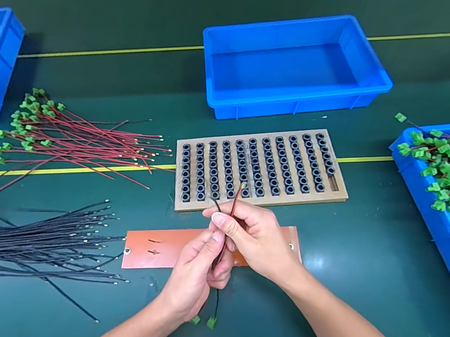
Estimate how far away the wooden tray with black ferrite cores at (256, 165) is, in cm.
50.9
